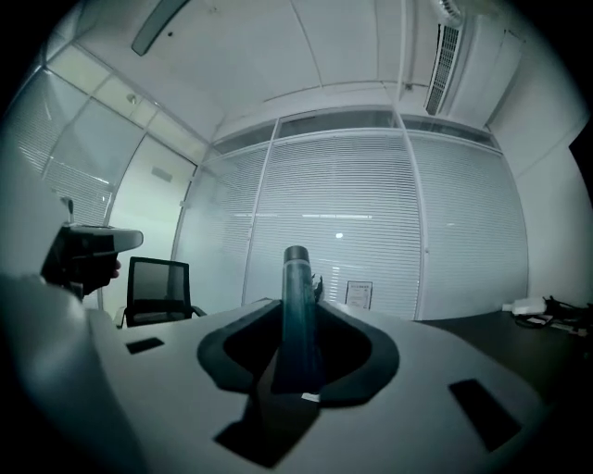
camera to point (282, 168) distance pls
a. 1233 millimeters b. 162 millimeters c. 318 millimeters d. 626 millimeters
a.

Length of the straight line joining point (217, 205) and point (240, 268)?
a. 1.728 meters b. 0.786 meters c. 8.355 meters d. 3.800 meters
b.

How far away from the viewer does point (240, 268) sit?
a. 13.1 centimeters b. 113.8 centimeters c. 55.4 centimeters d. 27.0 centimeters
b.

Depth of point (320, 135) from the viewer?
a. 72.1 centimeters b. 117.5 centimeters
b.

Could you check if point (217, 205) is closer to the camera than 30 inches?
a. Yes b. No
b.

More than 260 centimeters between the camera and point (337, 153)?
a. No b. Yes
a.

